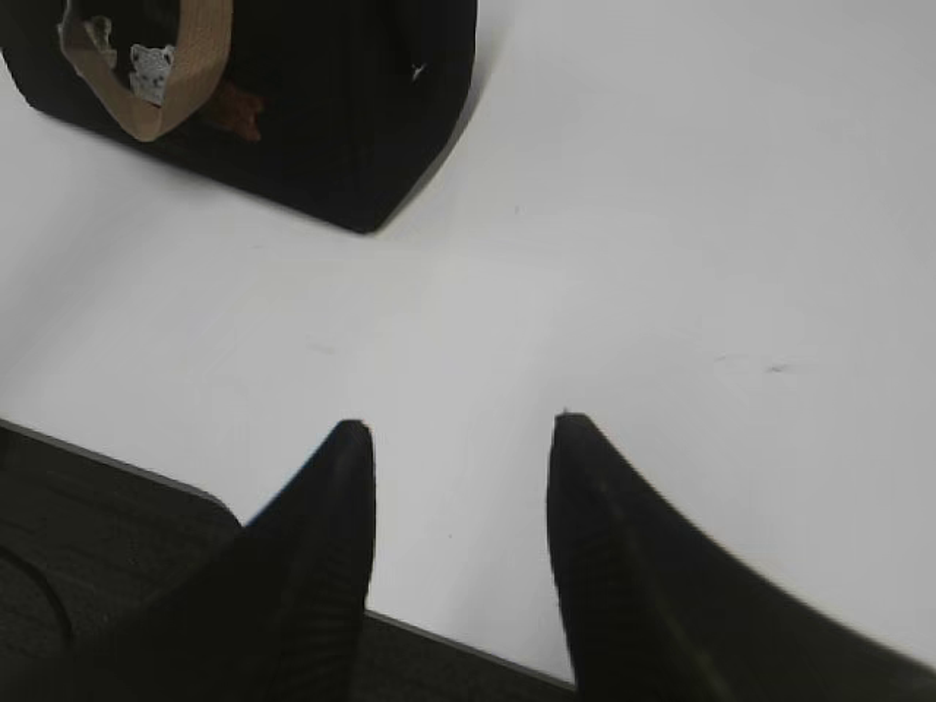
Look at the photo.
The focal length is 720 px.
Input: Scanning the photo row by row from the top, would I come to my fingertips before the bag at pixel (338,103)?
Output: No.
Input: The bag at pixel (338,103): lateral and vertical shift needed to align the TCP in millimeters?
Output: Left 57 millimeters and up 26 millimeters.
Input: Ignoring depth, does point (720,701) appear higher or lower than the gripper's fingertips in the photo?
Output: Lower.
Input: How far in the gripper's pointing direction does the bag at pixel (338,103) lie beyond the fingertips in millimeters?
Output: 270 millimeters.
